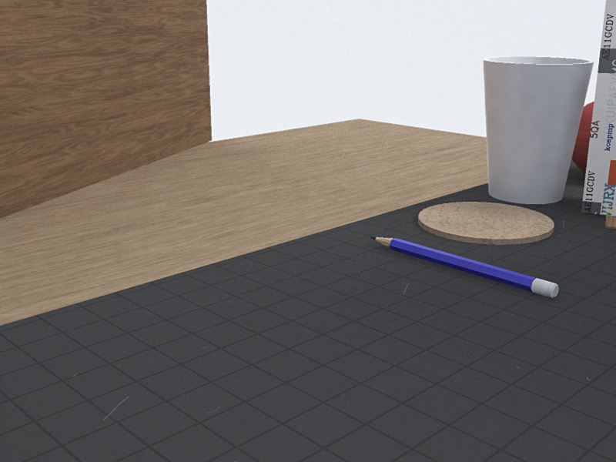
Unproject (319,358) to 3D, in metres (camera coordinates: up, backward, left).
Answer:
(-0.059, -0.339, -0.006)

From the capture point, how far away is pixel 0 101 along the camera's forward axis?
3.645 m

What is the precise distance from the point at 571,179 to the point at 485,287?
1.016 feet

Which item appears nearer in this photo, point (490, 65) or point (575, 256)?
point (575, 256)

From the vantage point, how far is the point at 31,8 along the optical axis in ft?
12.410

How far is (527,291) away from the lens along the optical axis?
0.418m

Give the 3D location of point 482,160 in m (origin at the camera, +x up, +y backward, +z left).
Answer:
(0.492, -5.119, -1.217)

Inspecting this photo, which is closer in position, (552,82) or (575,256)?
(575,256)

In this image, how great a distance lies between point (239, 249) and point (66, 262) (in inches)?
28.98

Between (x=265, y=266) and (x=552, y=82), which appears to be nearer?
(x=265, y=266)

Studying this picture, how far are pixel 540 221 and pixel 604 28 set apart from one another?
14.5 cm

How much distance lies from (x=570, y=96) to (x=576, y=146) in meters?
0.107

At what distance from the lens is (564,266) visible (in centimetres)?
45.7

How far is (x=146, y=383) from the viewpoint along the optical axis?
317mm

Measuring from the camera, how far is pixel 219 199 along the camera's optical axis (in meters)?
4.089

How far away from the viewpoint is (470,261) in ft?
1.454

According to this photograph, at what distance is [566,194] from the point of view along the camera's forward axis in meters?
0.630

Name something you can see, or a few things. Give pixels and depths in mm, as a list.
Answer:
- coaster (486,222): 534 mm
- cup (532,124): 574 mm
